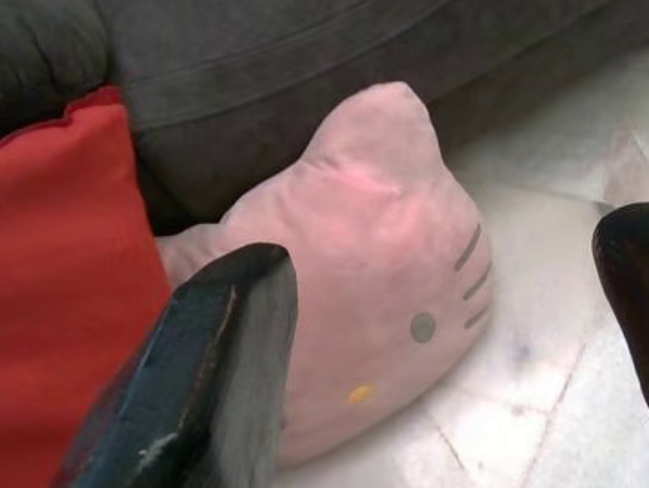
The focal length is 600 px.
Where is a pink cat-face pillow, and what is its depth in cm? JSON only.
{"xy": [360, 267], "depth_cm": 59.5}
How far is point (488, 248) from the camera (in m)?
0.702
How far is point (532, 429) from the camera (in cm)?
70.1
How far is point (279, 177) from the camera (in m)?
0.604
